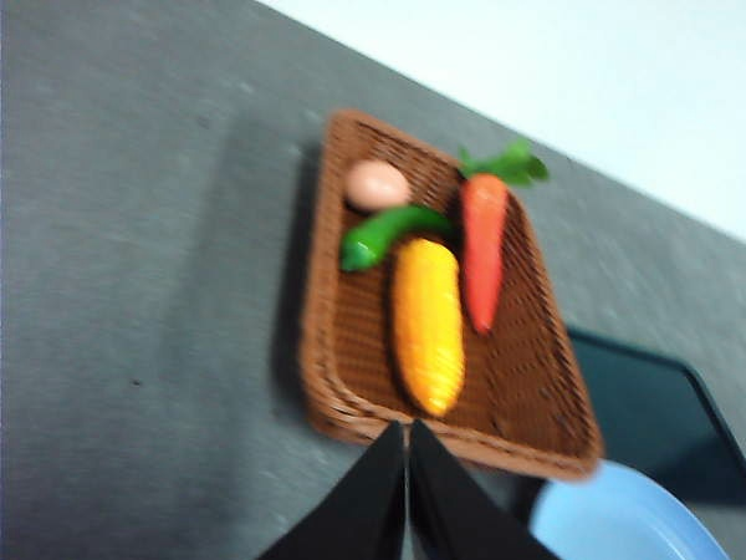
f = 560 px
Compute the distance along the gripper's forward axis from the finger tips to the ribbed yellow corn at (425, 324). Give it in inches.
8.8
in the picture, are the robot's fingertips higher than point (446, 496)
yes
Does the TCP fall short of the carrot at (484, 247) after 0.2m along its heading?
yes
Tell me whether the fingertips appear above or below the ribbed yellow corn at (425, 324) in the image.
below
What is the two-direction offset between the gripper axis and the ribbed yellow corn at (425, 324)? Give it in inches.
right by 0.4 / down by 2.7
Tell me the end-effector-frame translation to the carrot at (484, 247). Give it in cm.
right by 6.2 / down by 5.0 / forward by 34.1
